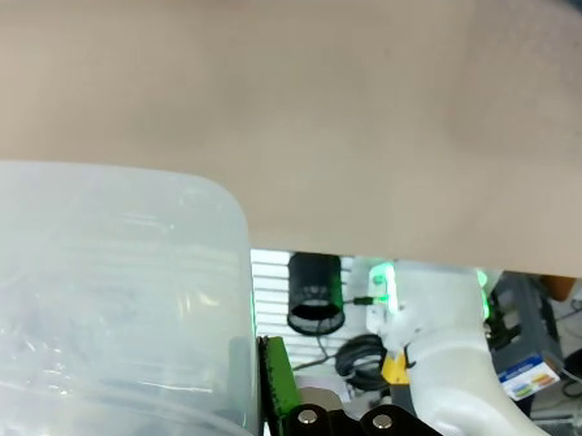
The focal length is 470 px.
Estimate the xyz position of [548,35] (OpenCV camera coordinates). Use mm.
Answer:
(204, -146, 314)

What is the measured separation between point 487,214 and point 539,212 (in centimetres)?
5.9

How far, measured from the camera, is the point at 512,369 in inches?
57.74

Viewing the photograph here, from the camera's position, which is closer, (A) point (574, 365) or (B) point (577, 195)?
(B) point (577, 195)

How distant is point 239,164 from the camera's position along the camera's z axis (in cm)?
40.4

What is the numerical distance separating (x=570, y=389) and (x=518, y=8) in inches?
108.93

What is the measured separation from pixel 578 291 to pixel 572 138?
1.73m

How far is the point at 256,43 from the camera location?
1.087 feet

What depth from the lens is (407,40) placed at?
1.076 feet

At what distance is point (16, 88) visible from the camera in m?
0.34

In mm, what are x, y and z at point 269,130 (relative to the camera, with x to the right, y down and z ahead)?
(-17, -72, 381)

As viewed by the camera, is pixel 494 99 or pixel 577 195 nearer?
pixel 494 99

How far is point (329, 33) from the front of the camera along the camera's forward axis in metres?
0.33

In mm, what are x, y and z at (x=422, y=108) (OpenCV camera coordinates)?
(107, -89, 365)

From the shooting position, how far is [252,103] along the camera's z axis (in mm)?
364

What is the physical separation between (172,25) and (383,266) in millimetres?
455

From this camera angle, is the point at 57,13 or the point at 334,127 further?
the point at 334,127

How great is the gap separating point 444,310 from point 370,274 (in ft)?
0.44

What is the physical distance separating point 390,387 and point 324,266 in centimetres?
32.9

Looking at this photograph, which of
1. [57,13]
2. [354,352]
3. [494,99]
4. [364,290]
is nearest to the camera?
[57,13]

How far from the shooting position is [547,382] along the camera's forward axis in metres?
1.49

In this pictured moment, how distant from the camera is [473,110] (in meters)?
0.36

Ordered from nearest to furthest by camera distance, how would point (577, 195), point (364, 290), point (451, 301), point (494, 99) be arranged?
1. point (494, 99)
2. point (577, 195)
3. point (451, 301)
4. point (364, 290)
